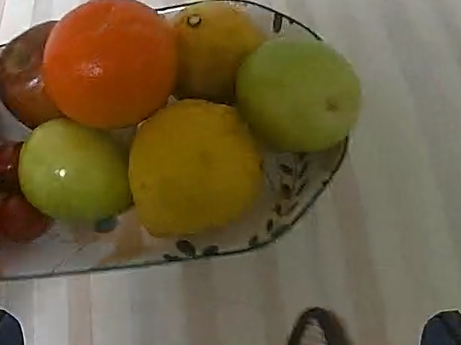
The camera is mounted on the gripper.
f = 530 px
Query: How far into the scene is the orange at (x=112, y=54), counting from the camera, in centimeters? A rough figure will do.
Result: 22 centimeters
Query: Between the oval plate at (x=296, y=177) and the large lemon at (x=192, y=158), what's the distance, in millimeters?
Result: 66 millimeters
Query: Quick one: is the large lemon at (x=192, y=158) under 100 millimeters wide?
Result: yes
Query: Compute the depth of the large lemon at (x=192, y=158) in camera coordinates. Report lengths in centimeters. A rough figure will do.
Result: 23 centimeters
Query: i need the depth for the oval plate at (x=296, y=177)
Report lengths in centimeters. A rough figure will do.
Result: 27 centimeters
